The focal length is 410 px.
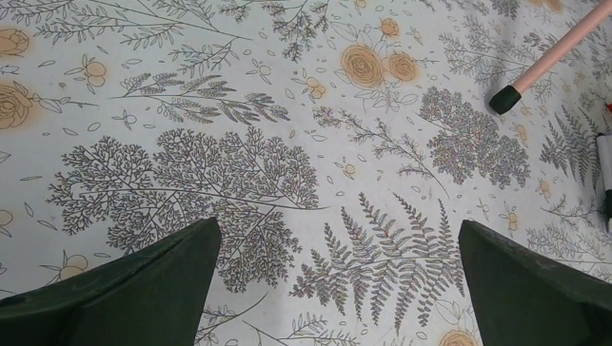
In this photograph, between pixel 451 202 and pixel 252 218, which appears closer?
pixel 252 218

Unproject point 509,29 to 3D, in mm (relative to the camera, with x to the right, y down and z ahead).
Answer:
(224, -157, 430)

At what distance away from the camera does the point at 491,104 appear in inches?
14.61

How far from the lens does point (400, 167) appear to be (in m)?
0.319

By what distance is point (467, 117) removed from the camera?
0.364 m

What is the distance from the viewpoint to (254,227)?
0.264 meters

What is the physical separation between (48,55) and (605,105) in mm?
550

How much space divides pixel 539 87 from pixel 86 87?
41.7cm

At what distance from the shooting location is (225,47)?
0.295 meters

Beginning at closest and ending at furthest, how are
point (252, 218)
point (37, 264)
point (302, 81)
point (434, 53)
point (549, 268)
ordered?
point (549, 268)
point (37, 264)
point (252, 218)
point (302, 81)
point (434, 53)

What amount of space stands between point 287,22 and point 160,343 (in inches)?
10.65

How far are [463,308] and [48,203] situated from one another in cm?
28.1

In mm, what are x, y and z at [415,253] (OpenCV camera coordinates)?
(83, 60, 301)

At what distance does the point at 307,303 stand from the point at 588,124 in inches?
15.28

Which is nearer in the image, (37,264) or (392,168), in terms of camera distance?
(37,264)

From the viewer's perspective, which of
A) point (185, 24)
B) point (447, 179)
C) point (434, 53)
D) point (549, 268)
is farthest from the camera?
point (434, 53)

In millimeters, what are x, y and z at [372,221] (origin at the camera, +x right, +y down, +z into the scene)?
(49, 36, 296)

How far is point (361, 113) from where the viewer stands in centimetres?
32.1

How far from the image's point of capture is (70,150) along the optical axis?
0.789 ft

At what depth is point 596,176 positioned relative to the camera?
0.412 meters

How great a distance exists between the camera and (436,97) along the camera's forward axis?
0.357 meters

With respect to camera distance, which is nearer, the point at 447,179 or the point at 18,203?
the point at 18,203

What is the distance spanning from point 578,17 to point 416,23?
0.279 meters
